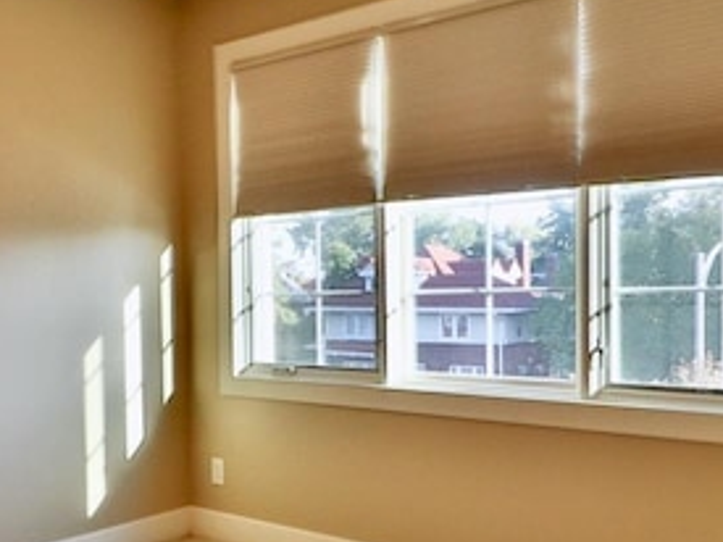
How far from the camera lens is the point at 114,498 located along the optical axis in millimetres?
3719

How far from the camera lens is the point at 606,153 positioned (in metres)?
3.06

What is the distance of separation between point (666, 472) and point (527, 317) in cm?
71

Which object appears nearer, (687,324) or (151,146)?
(687,324)

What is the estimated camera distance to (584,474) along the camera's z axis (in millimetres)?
3106

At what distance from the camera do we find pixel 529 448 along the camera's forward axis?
3.22 metres

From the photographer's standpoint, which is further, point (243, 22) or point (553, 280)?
point (243, 22)

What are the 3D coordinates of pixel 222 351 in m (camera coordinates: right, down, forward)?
(-0.68, 0.39, 4.02)

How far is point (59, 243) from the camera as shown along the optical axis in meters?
3.51

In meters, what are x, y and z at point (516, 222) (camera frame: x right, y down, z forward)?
(0.56, -0.18, 3.35)

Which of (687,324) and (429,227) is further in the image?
(429,227)

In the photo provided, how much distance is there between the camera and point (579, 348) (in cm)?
314

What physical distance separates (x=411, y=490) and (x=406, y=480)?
46 millimetres

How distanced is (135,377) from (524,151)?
78.0 inches

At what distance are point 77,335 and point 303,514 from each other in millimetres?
1287

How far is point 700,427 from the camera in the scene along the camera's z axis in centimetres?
288

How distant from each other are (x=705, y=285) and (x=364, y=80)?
154 cm

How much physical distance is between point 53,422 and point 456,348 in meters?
1.72

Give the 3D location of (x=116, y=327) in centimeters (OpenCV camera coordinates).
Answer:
(-113, 26, 377)

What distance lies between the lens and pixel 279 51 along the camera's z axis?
12.6 feet

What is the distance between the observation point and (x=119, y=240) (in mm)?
3792
